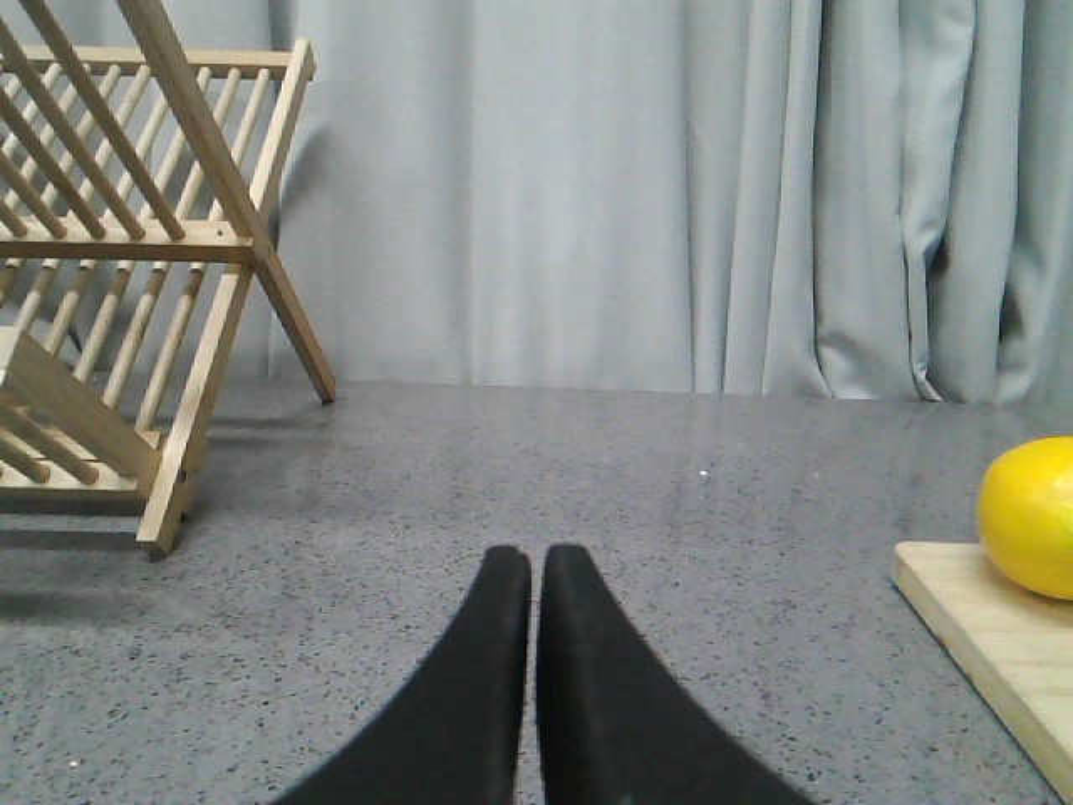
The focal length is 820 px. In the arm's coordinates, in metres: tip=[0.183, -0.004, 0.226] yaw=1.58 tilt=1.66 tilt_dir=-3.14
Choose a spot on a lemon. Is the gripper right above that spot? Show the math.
Lemon: pixel (1026, 487)
Going straight down, the gripper lands: below the picture
Offset right in the picture ≈ 0.192 m
Offset up in the picture ≈ 0.190 m
Picture right, in the arm's axes = (cos(yaw), sin(yaw)) = (cos(1.58), sin(1.58)) = (-0.009, 1.000)
Picture up, in the arm's axes = (-sin(yaw), cos(yaw)) = (-1.000, -0.009)
Move = offset right × picture right + offset up × picture up = 0.192 × (-0.009, 1.000) + 0.190 × (-1.000, -0.009) = (-0.192, 0.190) m
New position = tip + move = (0.183, -0.004) + (-0.192, 0.190) = (-0.009, 0.186) m
Length of the move = √((-0.192)² + 0.190²) = 0.270 m
Lined up (within 0.02 m)? 0.270 ≥ 0.02, so no
